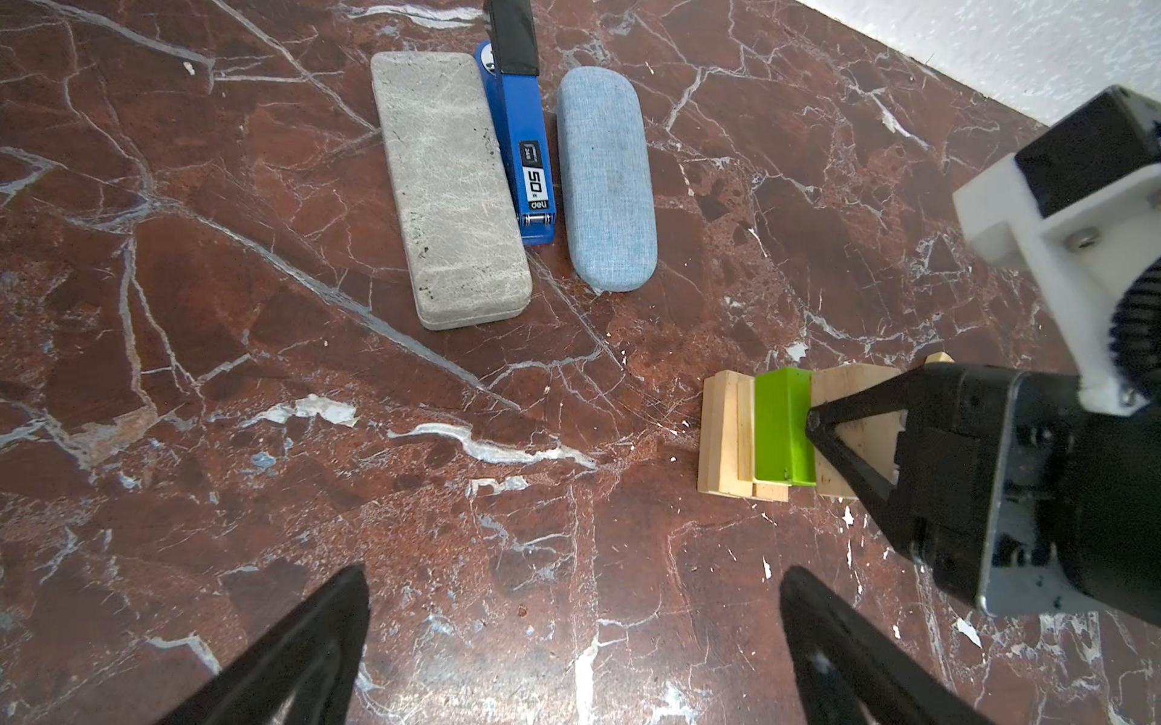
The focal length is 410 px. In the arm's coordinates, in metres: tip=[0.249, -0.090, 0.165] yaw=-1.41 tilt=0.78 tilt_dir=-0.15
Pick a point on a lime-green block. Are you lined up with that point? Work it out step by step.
Lime-green block: pixel (783, 451)
Spot straight below the gripper: (496, 526)
Offset right in the picture ~ 0.149 m
Offset up in the picture ~ 0.038 m
Picture right, in the arm's axes = (cos(yaw), sin(yaw)) = (cos(-1.41), sin(-1.41)) = (0.160, -0.987)
Picture up, in the arm's axes = (-sin(yaw), cos(yaw)) = (0.987, 0.160)
Move = offset right * picture right + offset up * picture up = 0.149 * (0.160, -0.987) + 0.038 * (0.987, 0.160) = (0.061, -0.141) m
Target = tip + move = (0.249, -0.090) + (0.061, -0.141) = (0.310, -0.231) m
Distance to move = sqrt(0.061**2 + (-0.141)**2) = 0.154 m
Lined up (within 0.02 m)? 0.154 >= 0.02, so no
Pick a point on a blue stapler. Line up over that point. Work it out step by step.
Blue stapler: pixel (505, 58)
Spot straight below the gripper: (496, 526)
Offset right in the picture ~ -0.013 m, after correcting for the viewing angle (in raw pixels, the point is right of the landing spot)
Offset up in the picture ~ 0.258 m
Picture right, in the arm's axes = (cos(yaw), sin(yaw)) = (cos(-1.41), sin(-1.41)) = (0.160, -0.987)
Picture up, in the arm's axes = (-sin(yaw), cos(yaw)) = (0.987, 0.160)
Move = offset right * picture right + offset up * picture up = -0.013 * (0.160, -0.987) + 0.258 * (0.987, 0.160) = (0.253, 0.054) m
Target = tip + move = (0.249, -0.090) + (0.253, 0.054) = (0.502, -0.036) m
Distance to move = sqrt(0.253**2 + 0.054**2) = 0.259 m
Already lined up (within 0.02 m)? 0.259 >= 0.02, so no
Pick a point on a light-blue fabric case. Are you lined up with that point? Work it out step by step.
Light-blue fabric case: pixel (610, 222)
Spot straight below the gripper: (496, 526)
Offset right in the picture ~ 0.061 m
Offset up in the picture ~ 0.175 m
Picture right, in the arm's axes = (cos(yaw), sin(yaw)) = (cos(-1.41), sin(-1.41)) = (0.160, -0.987)
Picture up, in the arm's axes = (-sin(yaw), cos(yaw)) = (0.987, 0.160)
Move = offset right * picture right + offset up * picture up = 0.061 * (0.160, -0.987) + 0.175 * (0.987, 0.160) = (0.182, -0.032) m
Target = tip + move = (0.249, -0.090) + (0.182, -0.032) = (0.431, -0.122) m
Distance to move = sqrt(0.182**2 + (-0.032)**2) = 0.185 m
Lined up (within 0.02 m)? 0.185 >= 0.02, so no
